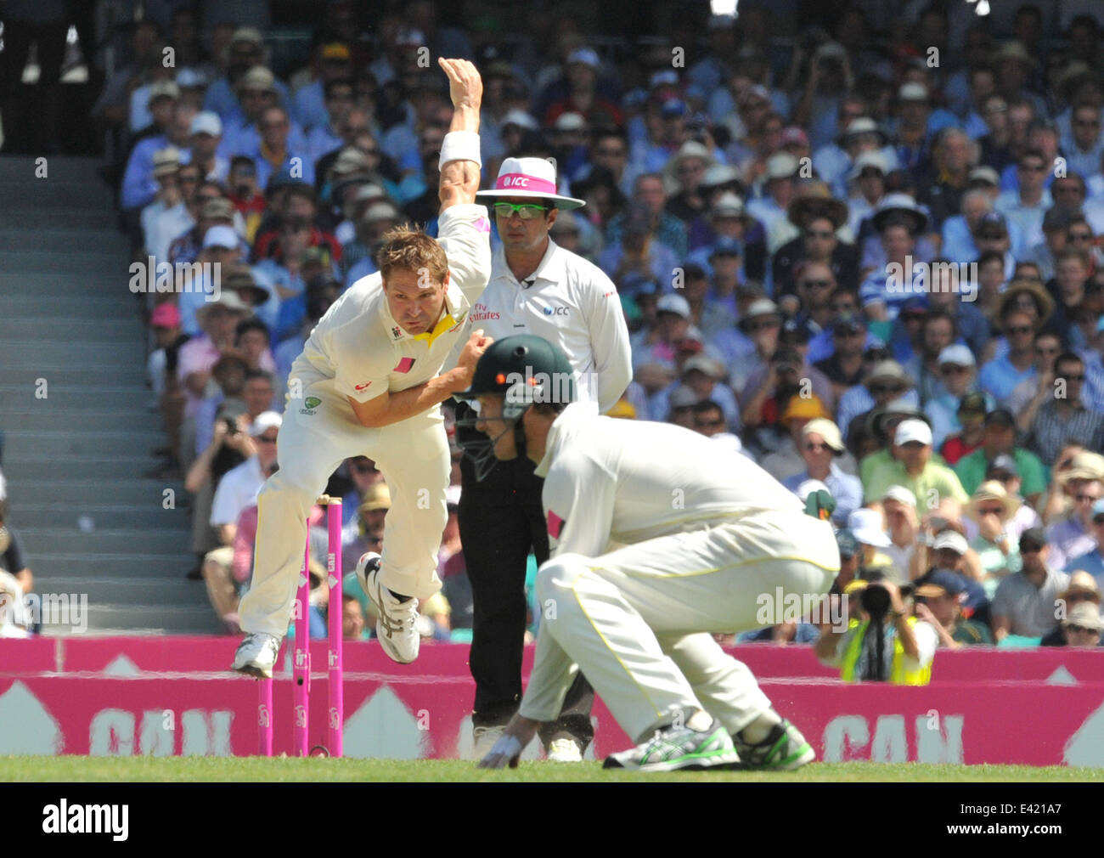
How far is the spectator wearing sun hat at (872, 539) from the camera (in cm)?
1043.8
